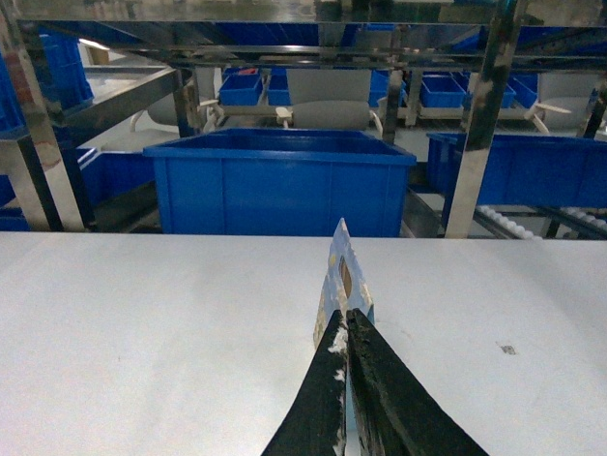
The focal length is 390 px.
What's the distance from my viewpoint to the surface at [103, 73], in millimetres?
1124
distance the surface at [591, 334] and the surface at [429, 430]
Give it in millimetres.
535
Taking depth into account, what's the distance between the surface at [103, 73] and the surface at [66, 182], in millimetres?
640
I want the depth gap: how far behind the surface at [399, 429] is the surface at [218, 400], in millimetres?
324
